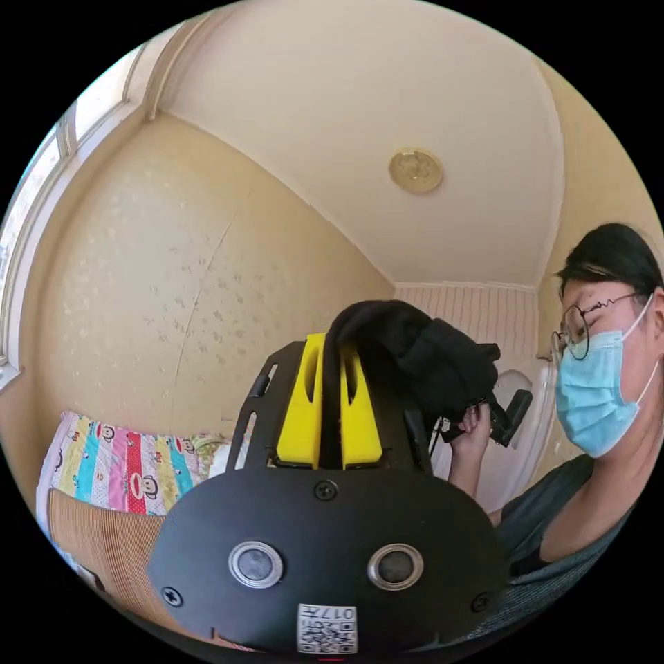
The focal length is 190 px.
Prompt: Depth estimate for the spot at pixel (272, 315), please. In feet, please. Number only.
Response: 6.1

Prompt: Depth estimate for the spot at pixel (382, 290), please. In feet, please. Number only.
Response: 10.3

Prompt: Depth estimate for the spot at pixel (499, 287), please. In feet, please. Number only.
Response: 7.3

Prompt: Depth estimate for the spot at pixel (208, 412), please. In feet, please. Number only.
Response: 4.7

